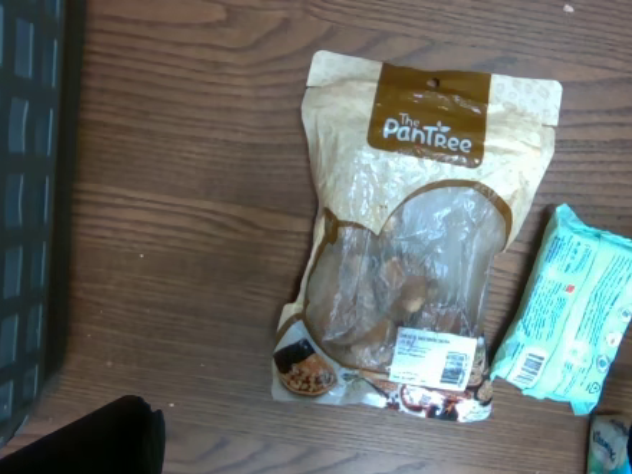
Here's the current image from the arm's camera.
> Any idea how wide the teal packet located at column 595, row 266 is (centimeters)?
Approximately 7.0 cm.
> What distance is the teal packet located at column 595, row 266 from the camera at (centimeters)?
The teal packet located at column 595, row 266 sits about 29.2 cm away.
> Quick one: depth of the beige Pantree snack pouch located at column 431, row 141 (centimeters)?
The depth is 28.0 cm.
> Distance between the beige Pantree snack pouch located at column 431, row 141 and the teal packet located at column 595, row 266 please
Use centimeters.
It's about 12.9 cm.
